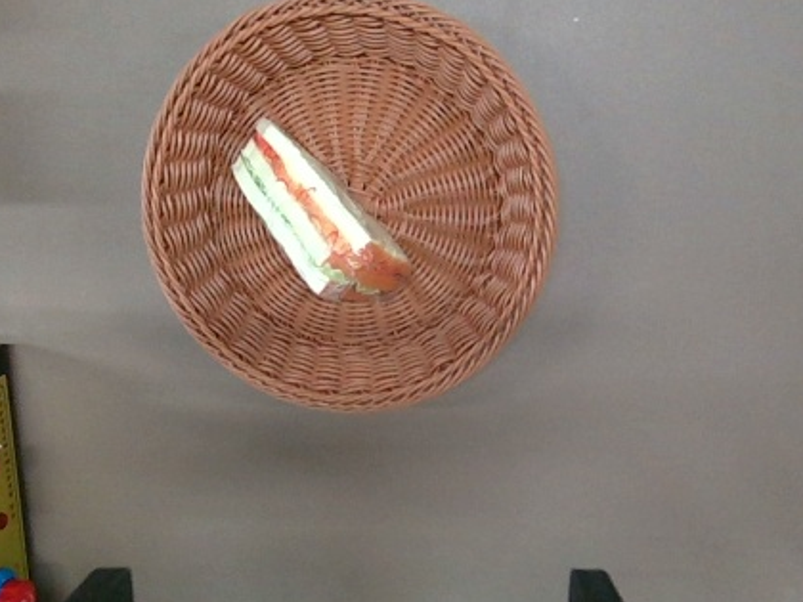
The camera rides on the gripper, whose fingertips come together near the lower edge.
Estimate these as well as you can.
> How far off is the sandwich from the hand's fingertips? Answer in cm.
About 33.1 centimeters from the sandwich.
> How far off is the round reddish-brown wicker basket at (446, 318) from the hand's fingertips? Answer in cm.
About 42.1 centimeters from the round reddish-brown wicker basket.
